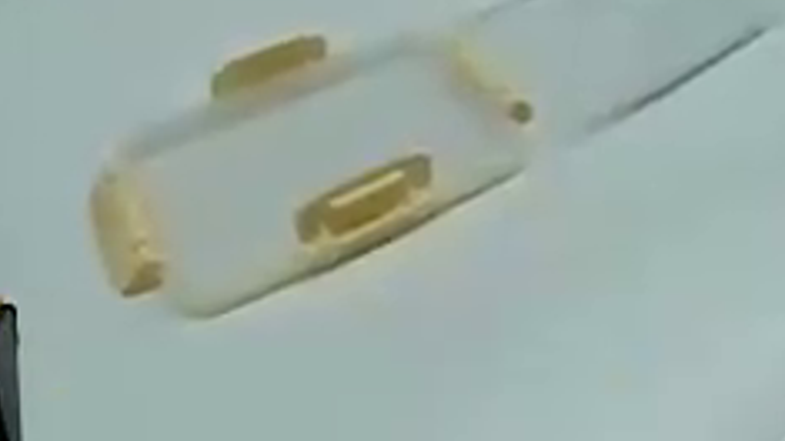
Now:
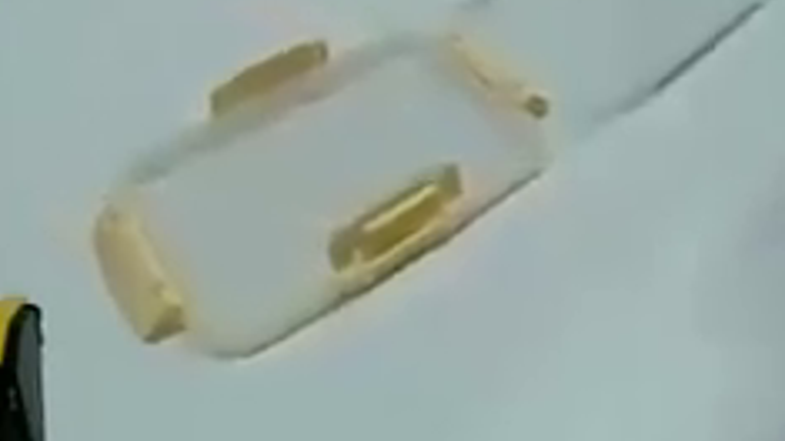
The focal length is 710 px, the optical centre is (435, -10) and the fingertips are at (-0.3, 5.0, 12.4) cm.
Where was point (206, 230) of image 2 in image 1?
[192, 202]
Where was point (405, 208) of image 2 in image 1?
[372, 190]
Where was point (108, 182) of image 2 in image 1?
[108, 152]
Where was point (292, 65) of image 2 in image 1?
[291, 56]
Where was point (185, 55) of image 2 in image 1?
[196, 44]
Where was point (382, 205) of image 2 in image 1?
[349, 184]
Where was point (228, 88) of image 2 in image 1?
[228, 72]
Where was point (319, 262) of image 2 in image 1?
[289, 234]
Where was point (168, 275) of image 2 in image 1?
[150, 234]
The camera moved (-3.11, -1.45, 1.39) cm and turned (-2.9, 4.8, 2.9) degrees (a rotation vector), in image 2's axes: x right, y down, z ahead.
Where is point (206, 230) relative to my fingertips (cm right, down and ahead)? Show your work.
Same point in image 1: (192, 202)
Lens distortion: noticeable, but triangulation still works here
Corrected for the turn = (192, 202) rotated by (2.9, -4.8, -2.9) degrees = (138, 183)
Shift in x = 138 - 206 = -68 px
Pixels from centre = 138 - 435 = -297 px
Depth = (focal length * move right - pixels from centre * move ahead) / shift = (710 * (-3.11) - (-297) * 1.39) / (-68) = (-2208.1 - (-412.83)) / (-68) = -1795.27 / (-68) = 26.4 cm
Right of the camera ≈ -9.3 cm
Down from the camera ≈ 9.7 cm
From the fingertips = (right, down, depth) - fingertips = (-9.3, 9.7, 26.4) - (-0.3, 5.0, 12.4) = (-9.0, 4.7, 14.0) cm
Is that point where the fingertips would close? no
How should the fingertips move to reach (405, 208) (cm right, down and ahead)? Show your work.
Same point in image 1: (372, 190)
Lens distortion: small
Corrected for the turn = (372, 190) rotated by (2.9, -4.8, -2.9) degrees = (322, 158)
Shift in x = 322 - 405 = -83 px
Pixels from centre = 322 - 435 = -113 px
Depth = (focal length * move right - pixels from centre * move ahead) / shift = (710 * (-3.11) - (-113) * 1.39) / (-83) = (-2208.1 - (-157.07)) / (-83) = -2051.03 / (-83) = 24.7 cm
Right of the camera ≈ -1.1 cm
Down from the camera ≈ 7.9 cm
From the fingertips = (right, down, depth) - fingertips = (-1.1, 7.9, 24.7) - (-0.3, 5.0, 12.4) = (-0.8, 2.9, 12.3) cm
Is that point where the fingertips would close? no
